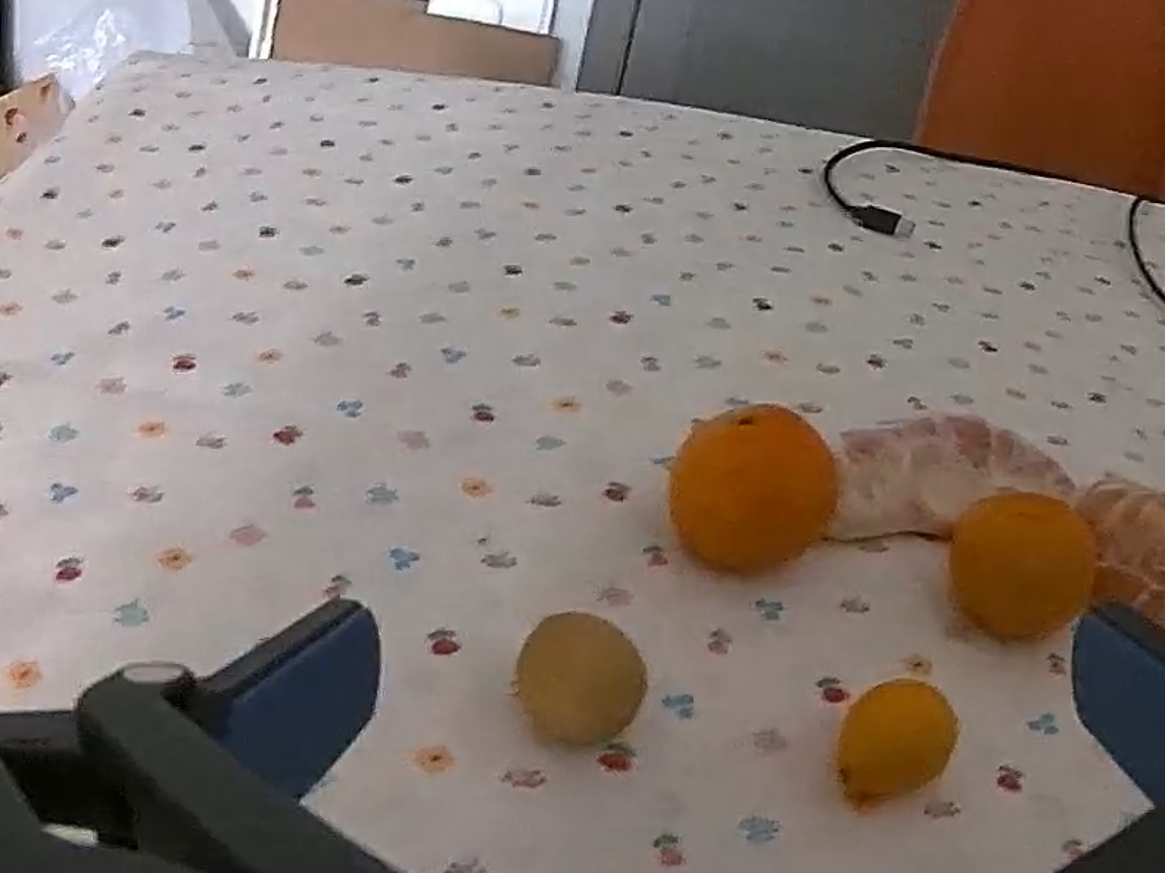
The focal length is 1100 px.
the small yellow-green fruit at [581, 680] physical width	27 millimetres.
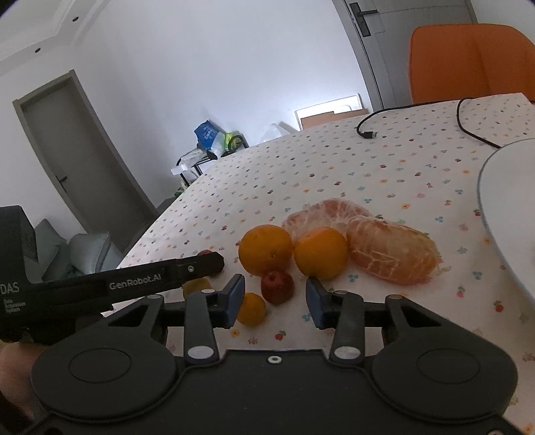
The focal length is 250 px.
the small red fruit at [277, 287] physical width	24 millimetres.
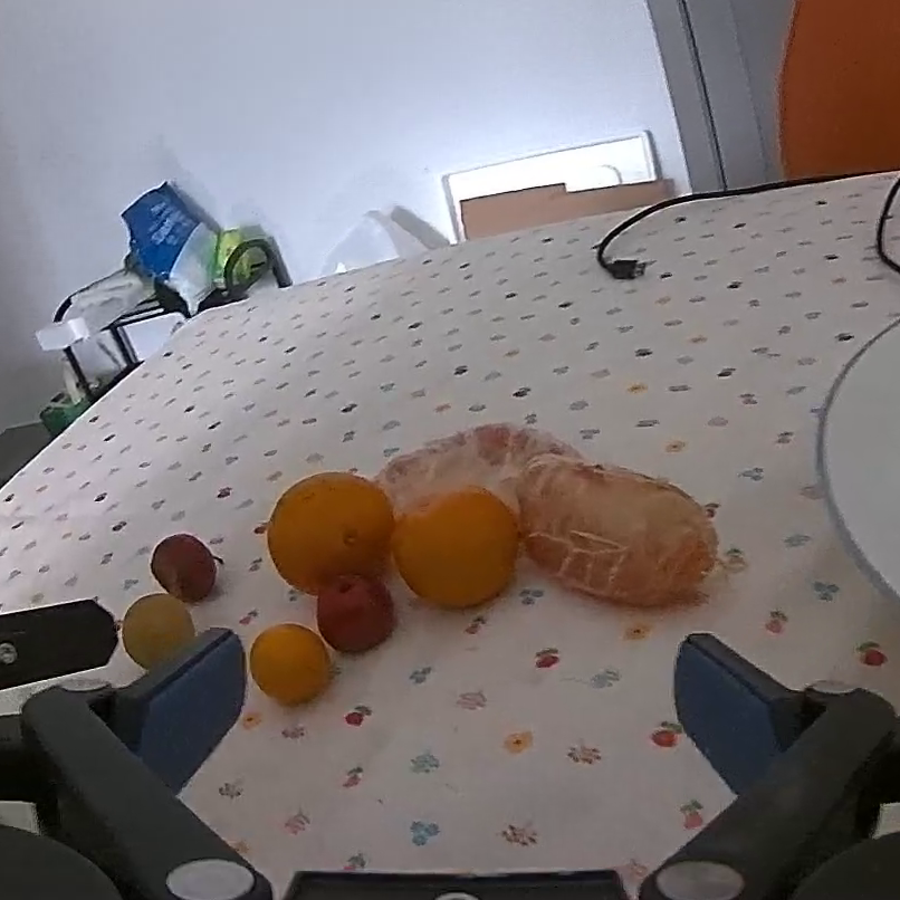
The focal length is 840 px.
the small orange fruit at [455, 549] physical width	38 millimetres.
